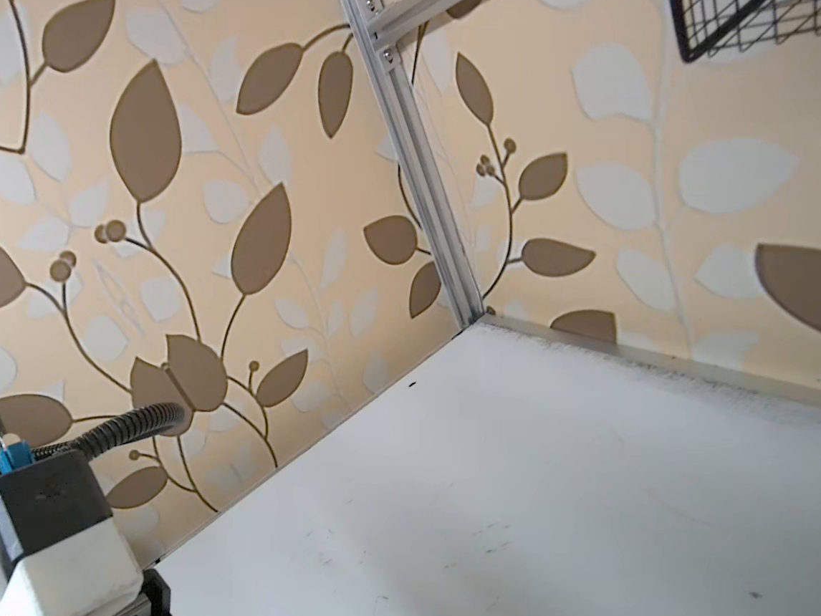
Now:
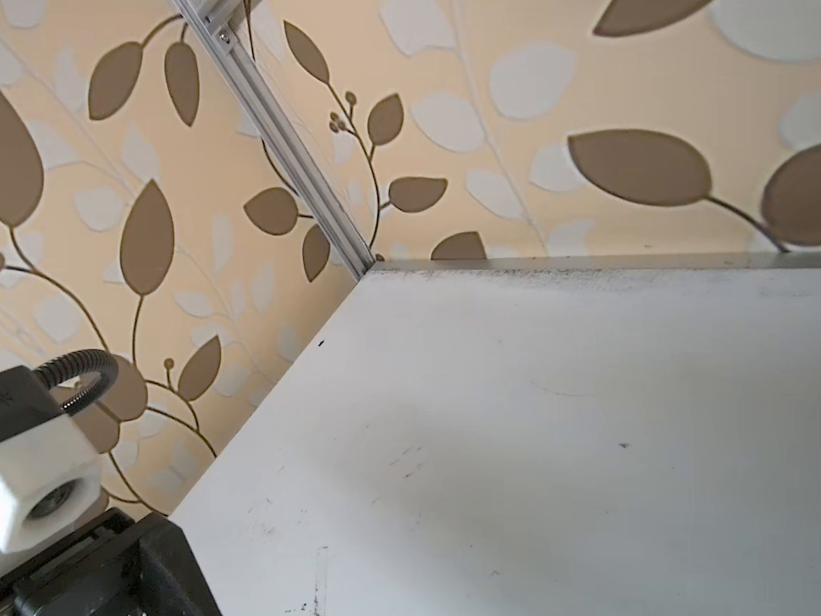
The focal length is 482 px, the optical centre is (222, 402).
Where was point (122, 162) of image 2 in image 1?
[257, 160]
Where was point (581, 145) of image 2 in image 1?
[771, 256]
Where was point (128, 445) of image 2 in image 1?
[197, 434]
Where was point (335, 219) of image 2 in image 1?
[454, 261]
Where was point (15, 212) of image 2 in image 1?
[146, 188]
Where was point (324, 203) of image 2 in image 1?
[446, 242]
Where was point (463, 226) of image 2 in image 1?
[598, 304]
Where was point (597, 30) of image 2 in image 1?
out of view
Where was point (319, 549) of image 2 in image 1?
[378, 597]
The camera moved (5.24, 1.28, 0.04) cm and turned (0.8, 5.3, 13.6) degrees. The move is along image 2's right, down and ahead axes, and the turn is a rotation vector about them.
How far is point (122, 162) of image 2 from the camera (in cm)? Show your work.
Match in image 1: (257, 160)
Lens distortion: small, but non-square pixels can throw off triangulation
Depth ≈ 68.2 cm
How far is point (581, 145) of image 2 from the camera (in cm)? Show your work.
Match in image 1: (771, 256)
Lens distortion: small, but non-square pixels can throw off triangulation
Depth ≈ 45.0 cm
